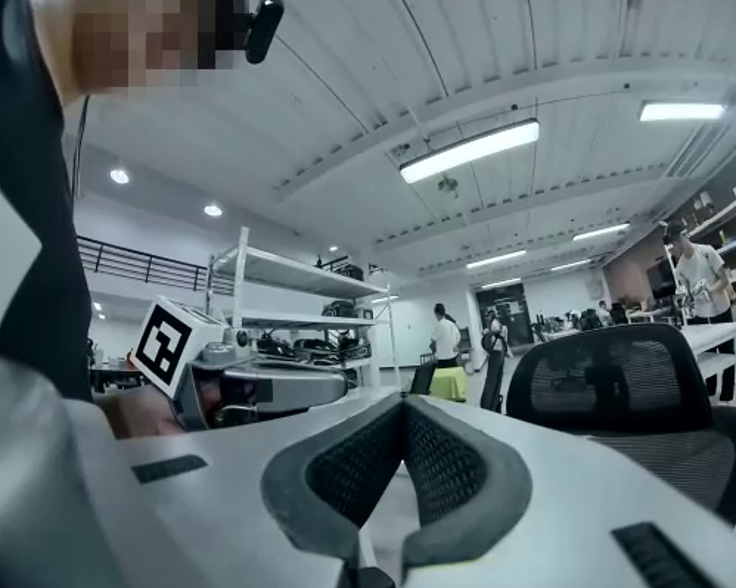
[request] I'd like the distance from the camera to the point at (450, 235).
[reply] Approximately 3.77 m.
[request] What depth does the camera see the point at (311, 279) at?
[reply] Approximately 2.24 m.
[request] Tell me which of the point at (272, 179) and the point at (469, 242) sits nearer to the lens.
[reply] The point at (272, 179).
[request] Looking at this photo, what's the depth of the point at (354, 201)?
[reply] Approximately 2.81 m.
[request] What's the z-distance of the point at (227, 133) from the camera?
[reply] Approximately 1.60 m.
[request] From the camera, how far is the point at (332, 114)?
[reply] Approximately 1.56 m.
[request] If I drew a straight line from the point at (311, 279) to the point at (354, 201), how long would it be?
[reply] Approximately 1.27 m.
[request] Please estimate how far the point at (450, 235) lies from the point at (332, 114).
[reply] Approximately 2.90 m.
